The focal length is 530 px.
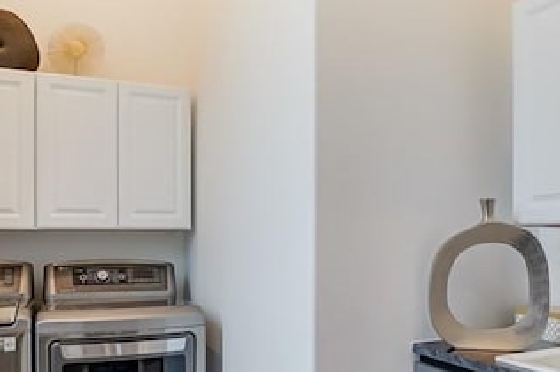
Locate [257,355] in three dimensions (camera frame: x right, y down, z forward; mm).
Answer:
(-83, 632, 1915)

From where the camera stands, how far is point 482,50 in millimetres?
1923

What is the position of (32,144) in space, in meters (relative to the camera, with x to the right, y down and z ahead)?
(-1.16, -0.19, 2.53)

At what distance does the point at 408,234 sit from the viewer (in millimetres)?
1704

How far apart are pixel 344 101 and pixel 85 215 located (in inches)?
61.5

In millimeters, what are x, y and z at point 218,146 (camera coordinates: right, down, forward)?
(-281, -174, 2468)

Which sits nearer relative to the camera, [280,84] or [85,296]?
[280,84]

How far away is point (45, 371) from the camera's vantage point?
2.00 m

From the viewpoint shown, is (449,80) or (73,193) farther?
(73,193)

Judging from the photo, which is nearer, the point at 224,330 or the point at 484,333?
the point at 484,333

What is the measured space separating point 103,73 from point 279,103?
155cm

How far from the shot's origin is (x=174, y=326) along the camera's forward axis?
2193mm

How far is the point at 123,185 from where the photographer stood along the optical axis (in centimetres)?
268

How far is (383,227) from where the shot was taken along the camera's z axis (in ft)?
5.45

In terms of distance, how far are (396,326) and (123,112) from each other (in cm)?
176

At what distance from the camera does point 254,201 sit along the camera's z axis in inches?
78.9

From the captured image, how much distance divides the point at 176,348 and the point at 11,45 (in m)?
1.65

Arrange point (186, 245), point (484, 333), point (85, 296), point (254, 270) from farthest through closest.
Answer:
1. point (186, 245)
2. point (85, 296)
3. point (254, 270)
4. point (484, 333)

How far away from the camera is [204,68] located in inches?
109

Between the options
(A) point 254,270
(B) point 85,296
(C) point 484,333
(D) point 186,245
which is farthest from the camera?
(D) point 186,245

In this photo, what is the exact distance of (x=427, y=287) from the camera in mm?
1661

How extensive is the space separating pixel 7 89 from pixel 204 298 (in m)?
1.34

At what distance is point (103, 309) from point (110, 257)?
2.00 feet
